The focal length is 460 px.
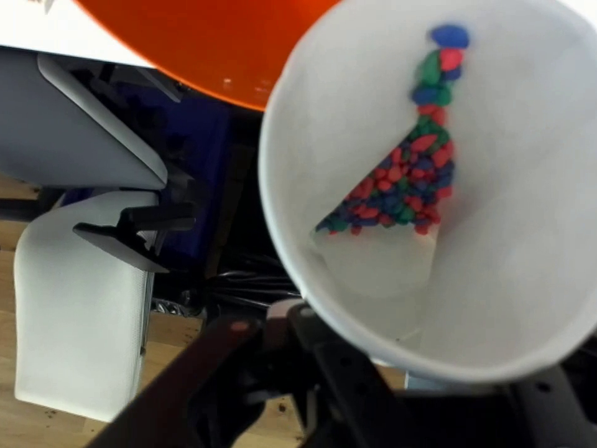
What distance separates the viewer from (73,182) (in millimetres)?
1147

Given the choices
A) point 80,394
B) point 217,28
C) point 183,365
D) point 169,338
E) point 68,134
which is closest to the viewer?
point 183,365

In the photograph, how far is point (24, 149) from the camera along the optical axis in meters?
1.048

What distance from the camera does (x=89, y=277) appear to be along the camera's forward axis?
1.067m

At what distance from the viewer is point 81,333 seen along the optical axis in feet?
3.520

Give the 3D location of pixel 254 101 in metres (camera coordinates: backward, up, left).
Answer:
(-0.229, 0.061, 0.022)

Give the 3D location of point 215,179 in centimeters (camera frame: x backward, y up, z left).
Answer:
(-146.6, 14.2, 26.7)

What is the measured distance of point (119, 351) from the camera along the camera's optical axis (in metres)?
1.037

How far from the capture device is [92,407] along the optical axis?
106.5 cm

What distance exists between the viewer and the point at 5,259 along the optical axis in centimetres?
166.7

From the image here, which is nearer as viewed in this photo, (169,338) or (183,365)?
(183,365)

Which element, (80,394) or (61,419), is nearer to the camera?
(80,394)

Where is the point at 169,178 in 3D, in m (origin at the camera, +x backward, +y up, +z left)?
(-1.117, 0.110, 0.316)

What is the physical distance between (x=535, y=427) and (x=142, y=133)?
1051 millimetres

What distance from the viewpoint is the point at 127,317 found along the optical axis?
1029 mm

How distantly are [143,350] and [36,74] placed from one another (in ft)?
2.022

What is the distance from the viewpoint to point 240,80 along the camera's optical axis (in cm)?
22.9

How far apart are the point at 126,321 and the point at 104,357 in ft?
0.356

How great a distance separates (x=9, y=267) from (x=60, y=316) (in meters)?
0.739

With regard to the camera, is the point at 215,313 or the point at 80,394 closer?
the point at 80,394

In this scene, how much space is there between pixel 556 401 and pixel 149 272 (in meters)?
1.019

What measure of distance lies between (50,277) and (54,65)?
0.525m

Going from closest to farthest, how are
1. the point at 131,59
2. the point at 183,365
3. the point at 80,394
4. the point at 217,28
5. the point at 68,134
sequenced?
1. the point at 183,365
2. the point at 217,28
3. the point at 131,59
4. the point at 68,134
5. the point at 80,394
